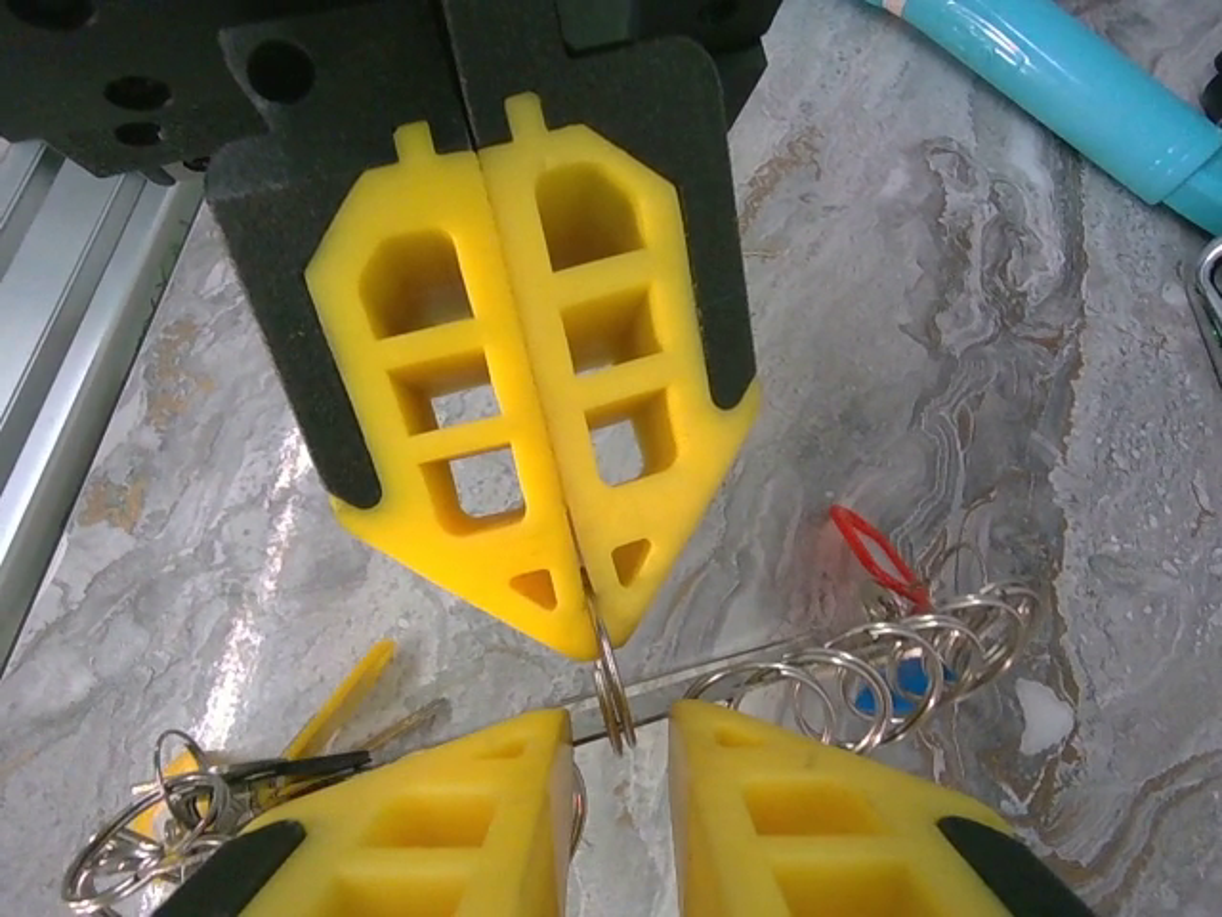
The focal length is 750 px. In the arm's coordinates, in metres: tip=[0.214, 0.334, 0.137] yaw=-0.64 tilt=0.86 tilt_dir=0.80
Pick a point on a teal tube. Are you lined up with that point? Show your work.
Teal tube: at (1075, 85)
Spot straight below the gripper: (560, 766)
Gap right in the picture ≈ 0.197 m
Gap up in the picture ≈ 0.241 m
Picture right, in the arm's axes = (cos(yaw), sin(yaw)) = (cos(-0.64), sin(-0.64)) = (0.802, -0.597)
Picture up, in the arm's axes = (-sin(yaw), cos(yaw)) = (0.597, 0.802)
Move = gap right · picture right + gap up · picture up = 0.197 · (0.802, -0.597) + 0.241 · (0.597, 0.802) = (0.302, 0.076) m
New position = tip + move = (0.214, 0.334) + (0.302, 0.076) = (0.516, 0.410) m
Distance to move = √(0.302² + 0.076²) = 0.311 m
Lined up (within 0.02 m)? 0.311 ≥ 0.02, so no
